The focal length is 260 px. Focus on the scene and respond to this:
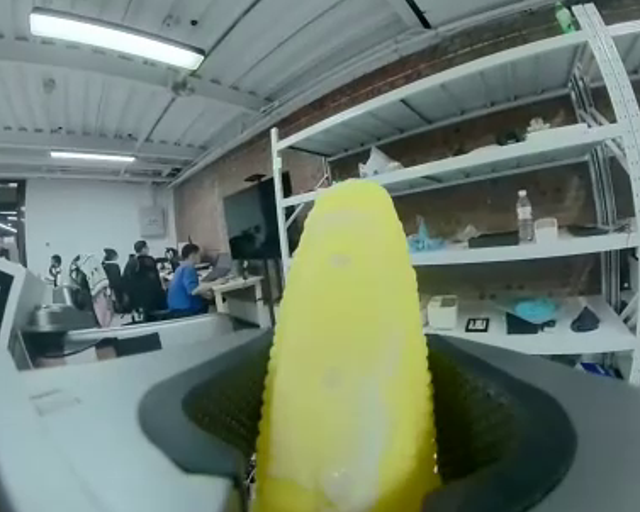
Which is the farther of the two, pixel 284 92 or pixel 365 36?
pixel 284 92

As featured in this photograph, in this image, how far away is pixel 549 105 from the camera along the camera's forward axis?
930mm

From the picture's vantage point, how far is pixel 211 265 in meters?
3.801

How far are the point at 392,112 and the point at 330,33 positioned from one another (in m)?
1.092

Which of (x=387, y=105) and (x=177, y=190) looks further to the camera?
(x=177, y=190)

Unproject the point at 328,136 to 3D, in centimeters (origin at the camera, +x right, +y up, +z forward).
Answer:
(4.4, 78.9, 157.1)

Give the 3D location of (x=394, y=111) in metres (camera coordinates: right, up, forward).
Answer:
(0.408, 0.807, 1.236)

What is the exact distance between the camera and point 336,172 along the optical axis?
6.802 feet

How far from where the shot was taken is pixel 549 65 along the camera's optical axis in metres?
0.663

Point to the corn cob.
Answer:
(338, 389)

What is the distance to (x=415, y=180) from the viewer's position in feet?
4.354

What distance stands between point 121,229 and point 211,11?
488.2cm

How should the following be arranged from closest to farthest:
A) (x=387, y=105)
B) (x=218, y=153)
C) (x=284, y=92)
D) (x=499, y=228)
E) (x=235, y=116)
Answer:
(x=387, y=105)
(x=499, y=228)
(x=284, y=92)
(x=235, y=116)
(x=218, y=153)

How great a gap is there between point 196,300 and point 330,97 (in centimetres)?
231.8

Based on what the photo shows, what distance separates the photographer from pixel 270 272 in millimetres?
2656

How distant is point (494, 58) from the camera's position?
26.85 inches

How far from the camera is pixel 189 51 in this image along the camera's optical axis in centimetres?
126.8

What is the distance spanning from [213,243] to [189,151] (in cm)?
159.9
